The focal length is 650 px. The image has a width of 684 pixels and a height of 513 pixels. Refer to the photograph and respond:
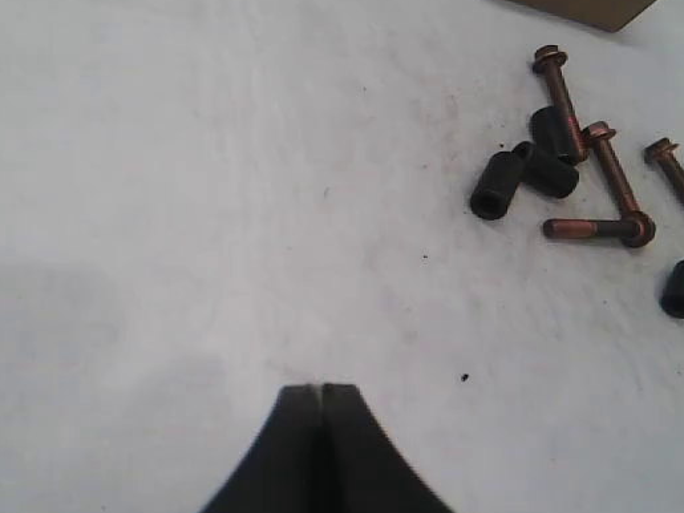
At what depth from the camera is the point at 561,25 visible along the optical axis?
448mm

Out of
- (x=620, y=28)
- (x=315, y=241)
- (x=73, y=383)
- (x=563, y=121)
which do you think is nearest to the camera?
(x=73, y=383)

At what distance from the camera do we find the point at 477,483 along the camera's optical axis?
240mm

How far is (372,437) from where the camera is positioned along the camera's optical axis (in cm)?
9.5

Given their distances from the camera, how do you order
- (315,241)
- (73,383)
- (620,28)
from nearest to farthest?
(73,383) → (315,241) → (620,28)

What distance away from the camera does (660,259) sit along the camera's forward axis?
14.89 inches

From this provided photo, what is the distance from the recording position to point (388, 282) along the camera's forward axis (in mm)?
260

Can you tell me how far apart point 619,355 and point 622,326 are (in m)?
0.018

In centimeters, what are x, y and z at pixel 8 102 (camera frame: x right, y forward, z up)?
(-10.6, 20.6, 4.9)

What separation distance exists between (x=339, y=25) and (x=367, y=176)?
88 millimetres

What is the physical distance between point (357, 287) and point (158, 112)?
0.098 metres

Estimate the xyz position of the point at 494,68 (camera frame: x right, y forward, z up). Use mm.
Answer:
(87, 378, 107)

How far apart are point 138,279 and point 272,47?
13.3cm

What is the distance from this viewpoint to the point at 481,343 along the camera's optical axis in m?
0.272

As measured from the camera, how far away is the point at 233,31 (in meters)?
0.277

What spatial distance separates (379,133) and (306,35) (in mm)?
57

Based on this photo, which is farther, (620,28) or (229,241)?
(620,28)

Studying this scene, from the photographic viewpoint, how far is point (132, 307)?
19.9cm

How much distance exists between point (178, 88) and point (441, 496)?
17.6 cm

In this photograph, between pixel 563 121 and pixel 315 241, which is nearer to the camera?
pixel 315 241

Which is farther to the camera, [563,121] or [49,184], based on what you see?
[563,121]

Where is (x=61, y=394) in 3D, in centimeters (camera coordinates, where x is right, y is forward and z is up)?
(-7.6, 17.7, -3.7)

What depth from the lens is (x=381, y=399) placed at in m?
0.233
